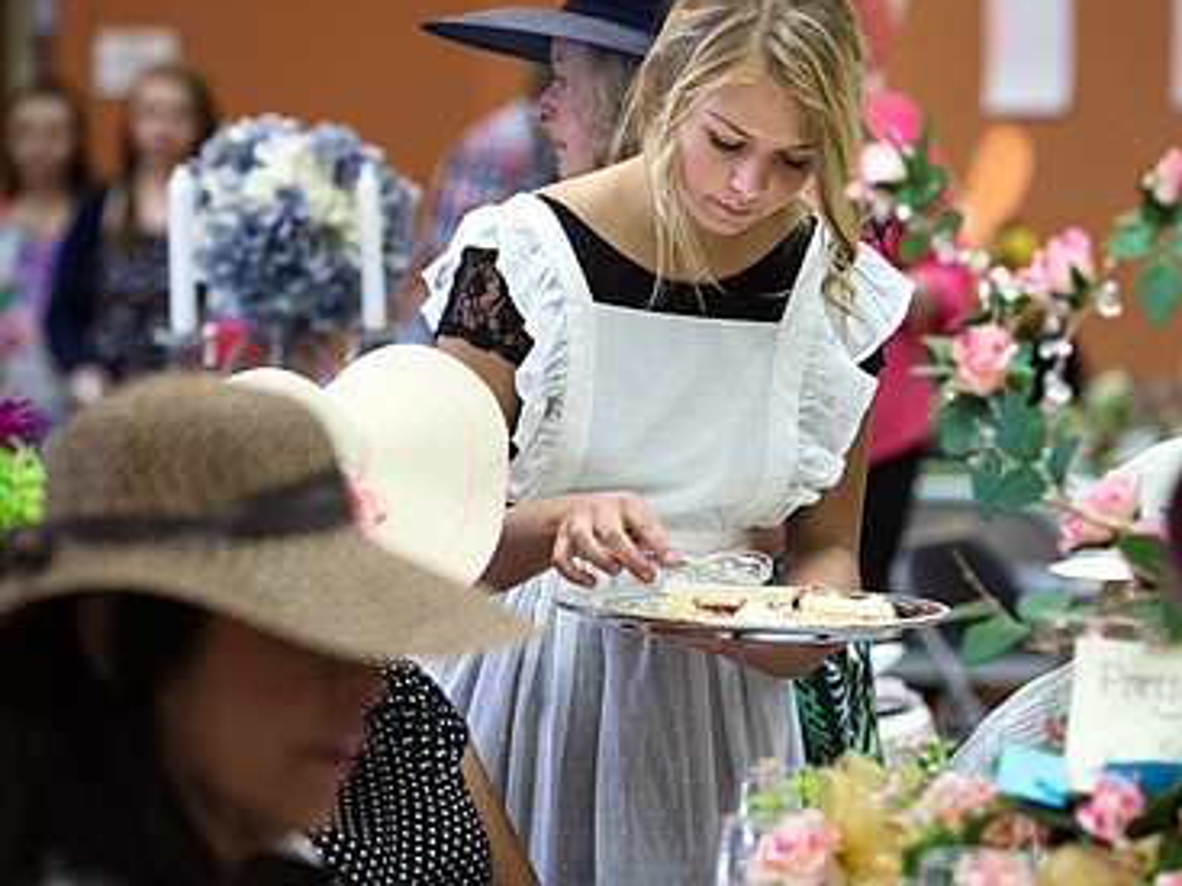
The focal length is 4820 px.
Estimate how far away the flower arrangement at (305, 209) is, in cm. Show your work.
Edges: (195, 221), (414, 221)
Real size ≈ 29.2 cm
Size in pixels = 414 − 195 = 219 px
Depth = focal length × real size ÷ size in pixels = 4820 × 29.2 ÷ 219 = 642.7 cm
